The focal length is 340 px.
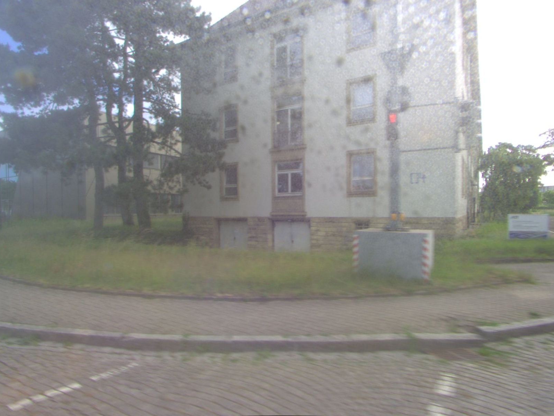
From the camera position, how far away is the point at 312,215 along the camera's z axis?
1829 cm

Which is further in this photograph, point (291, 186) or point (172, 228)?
point (172, 228)

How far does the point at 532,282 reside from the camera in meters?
6.86

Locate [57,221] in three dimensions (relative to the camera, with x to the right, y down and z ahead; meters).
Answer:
(-16.87, 1.01, 26.30)

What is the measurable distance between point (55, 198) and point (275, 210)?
970 inches

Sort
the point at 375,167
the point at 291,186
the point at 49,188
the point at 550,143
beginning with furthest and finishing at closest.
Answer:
1. the point at 550,143
2. the point at 49,188
3. the point at 291,186
4. the point at 375,167

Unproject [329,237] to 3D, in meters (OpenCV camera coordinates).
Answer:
(2.75, 1.47, 17.73)

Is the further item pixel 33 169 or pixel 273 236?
pixel 273 236

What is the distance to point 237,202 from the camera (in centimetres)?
2096

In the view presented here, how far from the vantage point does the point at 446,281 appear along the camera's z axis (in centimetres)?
651

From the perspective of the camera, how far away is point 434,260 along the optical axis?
755cm

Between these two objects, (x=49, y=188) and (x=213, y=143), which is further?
(x=49, y=188)

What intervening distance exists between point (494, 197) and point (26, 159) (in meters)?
34.2

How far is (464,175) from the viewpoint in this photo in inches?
774

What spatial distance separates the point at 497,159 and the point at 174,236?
26860 millimetres

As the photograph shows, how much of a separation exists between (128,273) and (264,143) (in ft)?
46.6

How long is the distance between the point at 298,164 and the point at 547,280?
53.9 ft

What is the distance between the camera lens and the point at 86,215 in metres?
29.6

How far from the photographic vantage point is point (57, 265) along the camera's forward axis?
7.71 meters

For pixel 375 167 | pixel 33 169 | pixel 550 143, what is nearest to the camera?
pixel 33 169

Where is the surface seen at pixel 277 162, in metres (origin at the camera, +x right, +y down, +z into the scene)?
(0.01, -2.50, 19.58)

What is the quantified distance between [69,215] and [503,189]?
132ft

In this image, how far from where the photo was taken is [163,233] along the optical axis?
2117 cm
